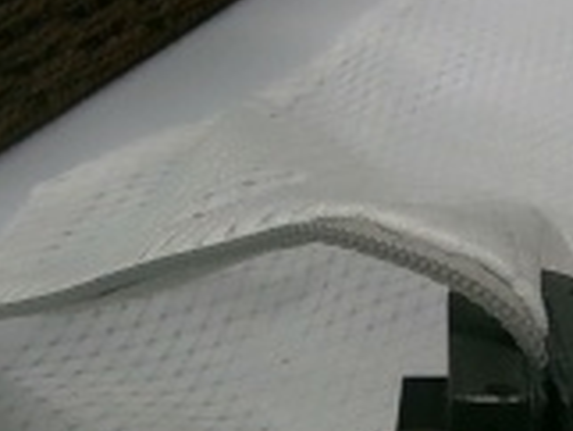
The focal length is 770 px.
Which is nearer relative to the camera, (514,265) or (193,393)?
(514,265)

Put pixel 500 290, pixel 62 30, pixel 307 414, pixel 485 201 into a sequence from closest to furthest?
1. pixel 500 290
2. pixel 307 414
3. pixel 485 201
4. pixel 62 30

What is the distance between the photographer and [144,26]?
307 mm

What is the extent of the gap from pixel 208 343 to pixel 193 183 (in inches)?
2.54

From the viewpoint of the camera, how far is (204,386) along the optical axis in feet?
0.67

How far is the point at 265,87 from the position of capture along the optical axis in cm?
29.0

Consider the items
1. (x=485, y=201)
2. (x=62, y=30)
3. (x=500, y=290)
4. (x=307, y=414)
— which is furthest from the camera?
(x=62, y=30)

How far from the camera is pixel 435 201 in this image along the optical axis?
23.3 centimetres

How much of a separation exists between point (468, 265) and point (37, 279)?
172mm

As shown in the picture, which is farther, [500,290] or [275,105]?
[275,105]

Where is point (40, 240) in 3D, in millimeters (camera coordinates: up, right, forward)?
(-8, -72, 256)

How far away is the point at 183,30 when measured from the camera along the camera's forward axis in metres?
0.32

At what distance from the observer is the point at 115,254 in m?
0.24

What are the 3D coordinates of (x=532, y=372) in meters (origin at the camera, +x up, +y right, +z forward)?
(-0.018, 0.029, 0.086)

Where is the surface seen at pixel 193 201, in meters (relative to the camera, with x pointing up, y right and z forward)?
(0.004, -0.027, 0.252)

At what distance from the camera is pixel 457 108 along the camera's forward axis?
26.2cm

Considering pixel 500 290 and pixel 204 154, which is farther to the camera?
pixel 204 154

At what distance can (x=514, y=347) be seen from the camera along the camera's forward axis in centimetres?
8.8

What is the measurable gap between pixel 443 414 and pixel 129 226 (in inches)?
7.02

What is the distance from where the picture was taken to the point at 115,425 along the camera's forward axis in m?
0.20

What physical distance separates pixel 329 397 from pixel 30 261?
107 millimetres

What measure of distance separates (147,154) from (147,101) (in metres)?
0.03

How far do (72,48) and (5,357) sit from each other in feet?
0.38
